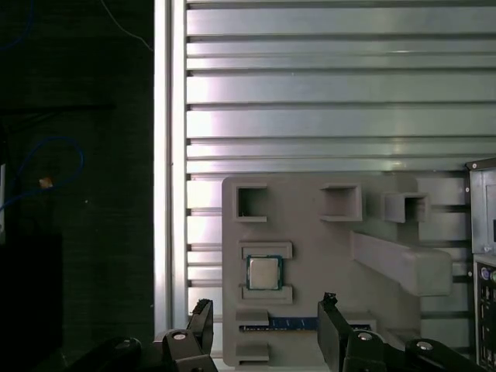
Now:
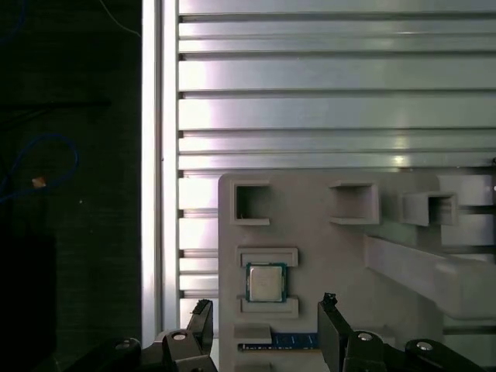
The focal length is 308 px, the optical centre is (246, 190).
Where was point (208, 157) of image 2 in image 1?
[213, 162]
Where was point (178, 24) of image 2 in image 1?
[186, 44]
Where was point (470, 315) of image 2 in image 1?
[426, 292]
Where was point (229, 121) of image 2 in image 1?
[232, 130]
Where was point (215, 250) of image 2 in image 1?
[219, 244]
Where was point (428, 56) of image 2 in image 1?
[407, 72]
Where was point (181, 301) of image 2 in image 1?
[189, 289]
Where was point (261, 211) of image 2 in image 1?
[260, 210]
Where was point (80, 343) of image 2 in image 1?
[86, 338]
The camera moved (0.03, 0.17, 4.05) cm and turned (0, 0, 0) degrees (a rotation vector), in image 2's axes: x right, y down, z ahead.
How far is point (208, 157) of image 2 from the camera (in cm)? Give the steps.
Same point in image 1: (213, 162)
Lens distortion: small
Corrected for the turn = (213, 162) rotated by (0, 0, 0) degrees = (213, 162)
Disparity in x = 213 - 208 = 5 px, too small to triangulate
Estimated depth: about 31.1 cm
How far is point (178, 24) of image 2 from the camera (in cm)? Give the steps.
Same point in image 1: (186, 44)
Lens distortion: small
Corrected for the turn = (186, 44) rotated by (0, 0, 0) degrees = (186, 44)
Disparity in y = 44 - 24 = 20 px
Pixels from centre = 44 - 190 = -146 px
Depth = (focal length * move down - pixels from centre * move ahead) / disparity = (308 * 0.17 - (-146) * 4.05) / 20 = (52.36 - (-591.3)) / 20 = 643.66 / 20 = 32.2 cm
